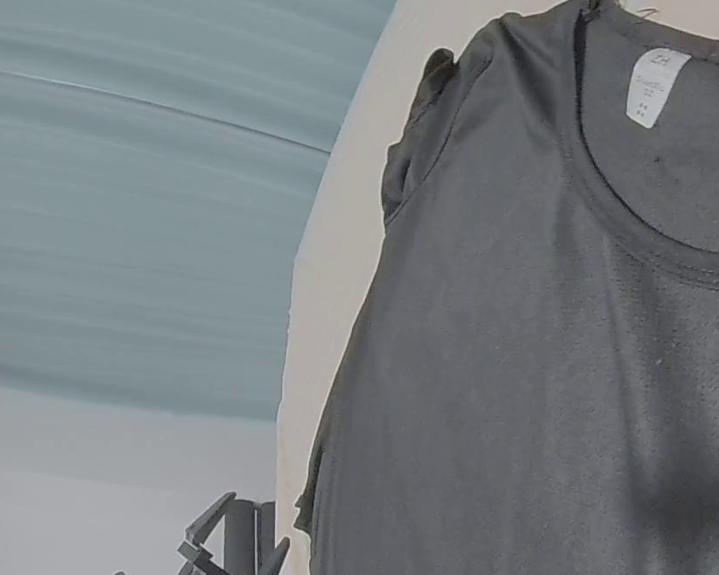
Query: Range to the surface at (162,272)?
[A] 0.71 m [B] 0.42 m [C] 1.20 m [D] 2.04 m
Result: [D] 2.04 m
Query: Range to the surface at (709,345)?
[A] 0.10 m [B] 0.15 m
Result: [A] 0.10 m
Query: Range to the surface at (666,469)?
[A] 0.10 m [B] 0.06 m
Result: [A] 0.10 m
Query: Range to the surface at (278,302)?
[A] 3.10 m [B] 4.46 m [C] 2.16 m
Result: [C] 2.16 m
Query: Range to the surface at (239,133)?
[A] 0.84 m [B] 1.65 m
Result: [B] 1.65 m
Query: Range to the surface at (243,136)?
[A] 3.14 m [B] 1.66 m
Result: [B] 1.66 m
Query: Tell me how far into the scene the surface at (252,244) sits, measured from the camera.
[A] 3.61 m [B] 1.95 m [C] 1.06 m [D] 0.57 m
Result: [B] 1.95 m
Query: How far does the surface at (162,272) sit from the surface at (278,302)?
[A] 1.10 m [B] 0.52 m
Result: [B] 0.52 m
